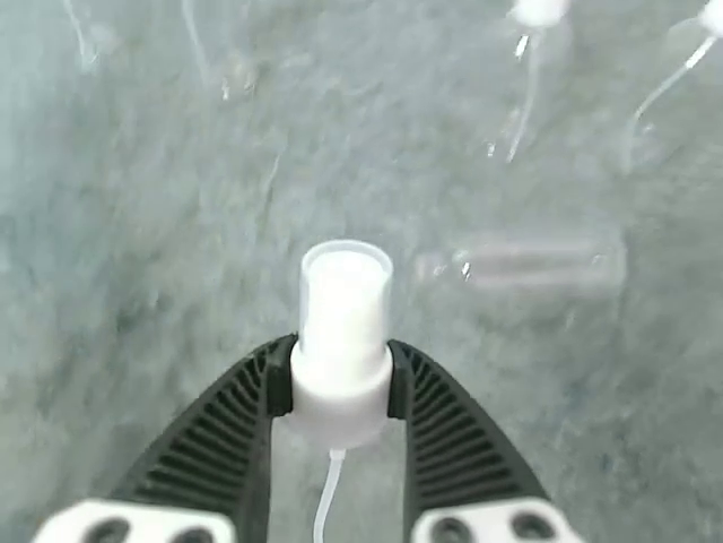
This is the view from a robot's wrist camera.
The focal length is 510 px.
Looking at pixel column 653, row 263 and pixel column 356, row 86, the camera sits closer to pixel column 653, row 263.
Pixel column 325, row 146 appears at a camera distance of 340 mm.
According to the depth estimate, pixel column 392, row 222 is 316 mm from the camera.
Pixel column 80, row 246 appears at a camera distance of 341 mm.
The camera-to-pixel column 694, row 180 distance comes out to 300 mm.
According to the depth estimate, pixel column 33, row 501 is 296 mm from the camera.
